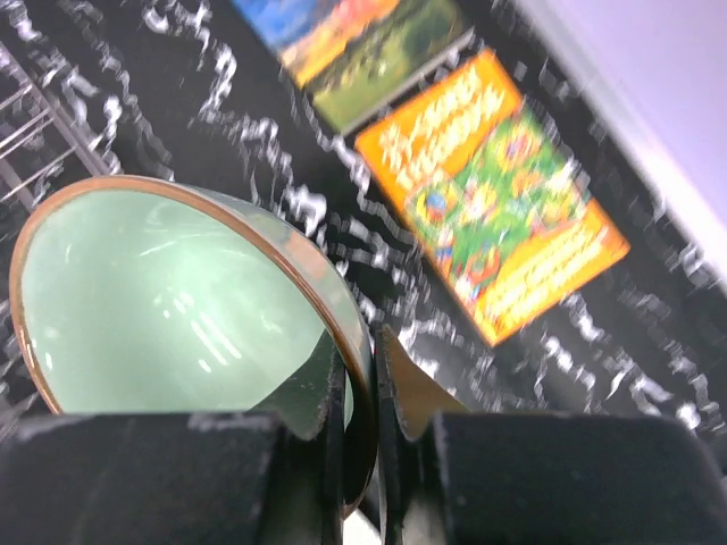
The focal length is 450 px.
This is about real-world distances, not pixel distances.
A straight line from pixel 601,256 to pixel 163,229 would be 13 inches long.
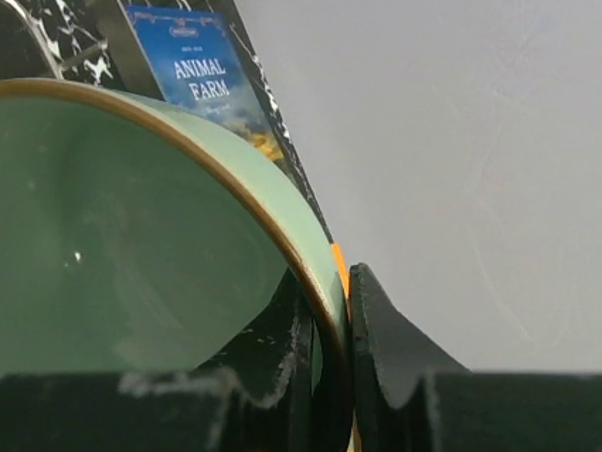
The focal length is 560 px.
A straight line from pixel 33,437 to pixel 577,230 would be 24 inches long.
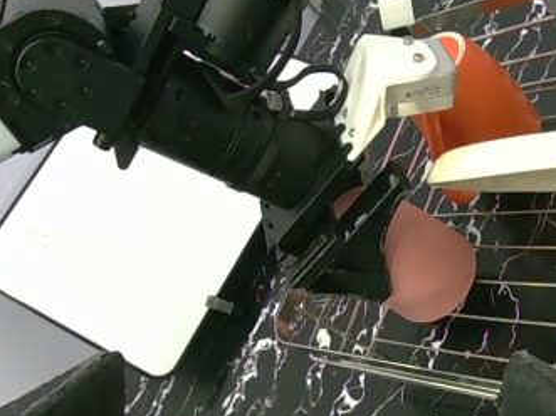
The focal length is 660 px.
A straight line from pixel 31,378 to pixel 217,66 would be 25 inches long.
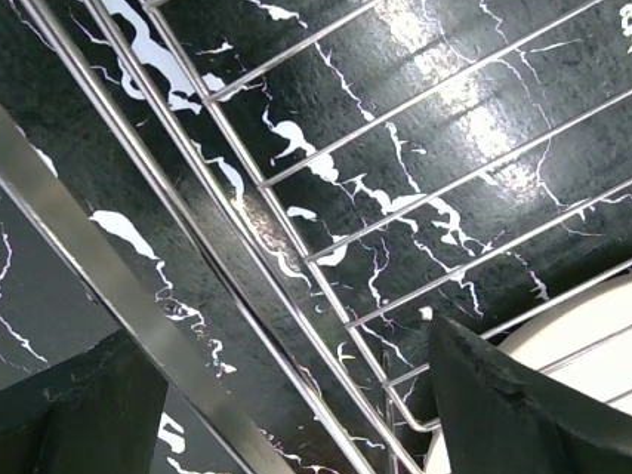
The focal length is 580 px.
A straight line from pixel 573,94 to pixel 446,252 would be 3 inches long.
